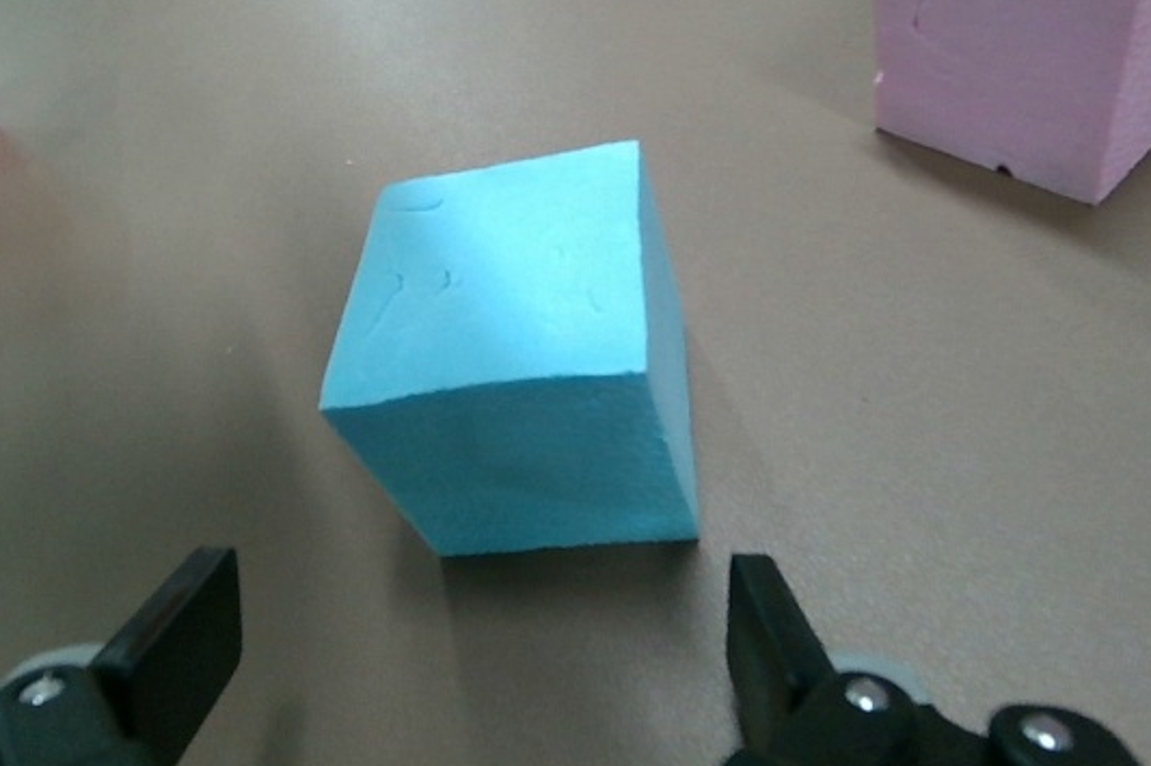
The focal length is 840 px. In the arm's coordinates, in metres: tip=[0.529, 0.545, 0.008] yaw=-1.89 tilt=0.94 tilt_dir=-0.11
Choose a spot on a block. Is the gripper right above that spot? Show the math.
Block: pixel (506, 383)
Where the gripper would land: (520, 608)
Gap right in the image ≈ 0.016 m
Gap up in the image ≈ 0.011 m
Image right, in the arm's axes = (cos(yaw), sin(yaw)) = (cos(-1.89), sin(-1.89)) = (-0.314, -0.949)
Image up, in the arm's axes = (-sin(yaw), cos(yaw)) = (0.949, -0.314)
Move = gap right × image right + gap up × image up = 0.016 × (-0.314, -0.949) + 0.011 × (0.949, -0.314) = (0.005, -0.019) m
Target = tip + move = (0.529, 0.545) + (0.005, -0.019) = (0.534, 0.526) m
Length of the move = √(0.005² + (-0.019)²) = 0.01965 m
Lined up (within 0.02 m)? 0.01965 < 0.02, so yes
